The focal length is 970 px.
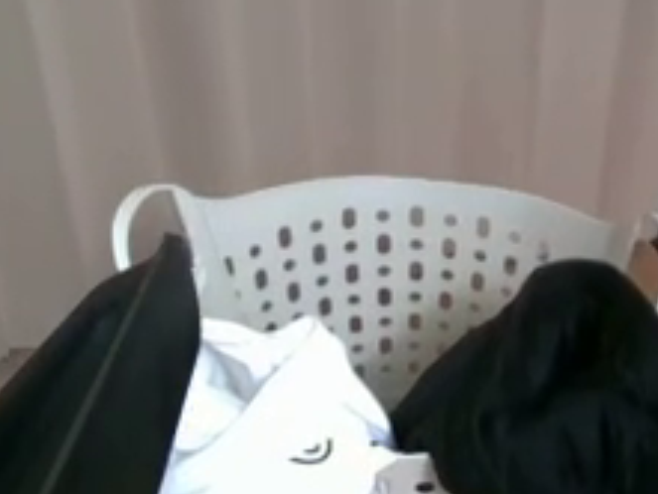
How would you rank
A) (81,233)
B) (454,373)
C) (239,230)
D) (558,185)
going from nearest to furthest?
(454,373)
(239,230)
(81,233)
(558,185)

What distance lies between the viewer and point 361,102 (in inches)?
45.21

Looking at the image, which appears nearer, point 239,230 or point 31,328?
point 239,230

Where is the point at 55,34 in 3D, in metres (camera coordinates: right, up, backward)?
(-0.253, 0.198, -0.984)

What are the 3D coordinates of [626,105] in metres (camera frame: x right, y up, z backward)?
(0.388, 0.185, -1.246)

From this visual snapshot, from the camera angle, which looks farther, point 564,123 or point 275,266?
point 564,123

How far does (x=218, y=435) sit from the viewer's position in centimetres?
68.1

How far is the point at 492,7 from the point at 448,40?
0.062 m

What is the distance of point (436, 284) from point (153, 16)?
1.288 feet

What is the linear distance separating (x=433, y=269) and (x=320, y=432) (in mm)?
386

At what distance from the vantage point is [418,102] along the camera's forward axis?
1.169 m

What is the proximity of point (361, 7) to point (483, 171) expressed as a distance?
0.295 m

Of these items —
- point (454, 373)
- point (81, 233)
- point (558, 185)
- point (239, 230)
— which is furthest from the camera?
point (558, 185)

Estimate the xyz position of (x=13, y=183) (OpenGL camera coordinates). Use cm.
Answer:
(-32.7, 6.4, -109.5)

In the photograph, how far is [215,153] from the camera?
1.110m

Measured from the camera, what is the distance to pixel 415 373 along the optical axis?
110.8 centimetres

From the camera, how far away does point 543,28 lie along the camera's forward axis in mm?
1142

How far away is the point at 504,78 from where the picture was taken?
3.858 feet

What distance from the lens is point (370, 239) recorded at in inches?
40.08

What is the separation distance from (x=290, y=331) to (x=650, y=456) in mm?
283

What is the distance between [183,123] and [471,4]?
0.345m

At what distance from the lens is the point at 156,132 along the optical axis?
111.1cm

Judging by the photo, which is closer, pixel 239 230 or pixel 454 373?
pixel 454 373
